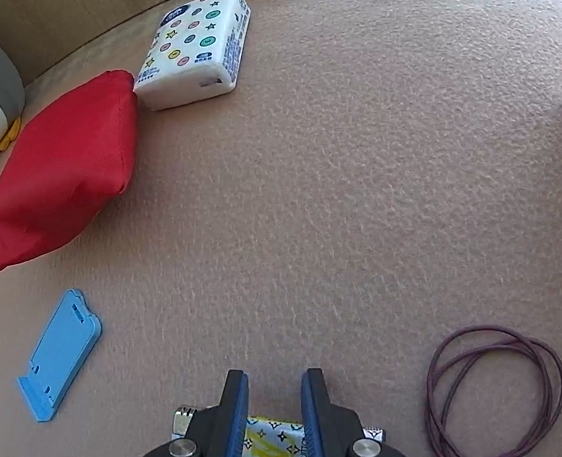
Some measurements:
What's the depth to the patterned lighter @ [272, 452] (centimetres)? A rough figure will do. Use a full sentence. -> The patterned lighter @ [272, 452] has a depth from the camera of 11 centimeters.
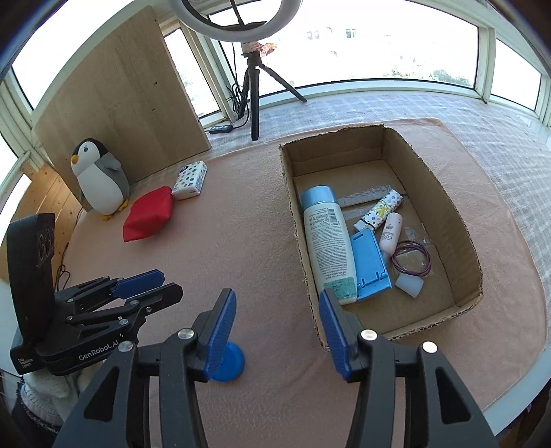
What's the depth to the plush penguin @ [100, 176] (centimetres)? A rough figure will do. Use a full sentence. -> The plush penguin @ [100, 176] has a depth from the camera of 35 centimeters.
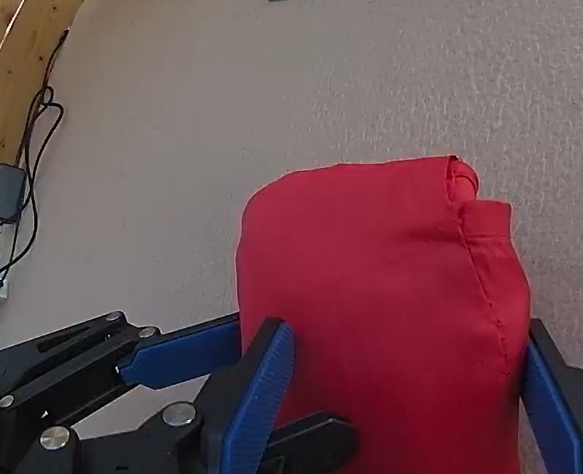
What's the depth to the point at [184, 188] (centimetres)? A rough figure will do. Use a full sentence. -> The point at [184, 188] has a depth from the camera of 27 centimeters.
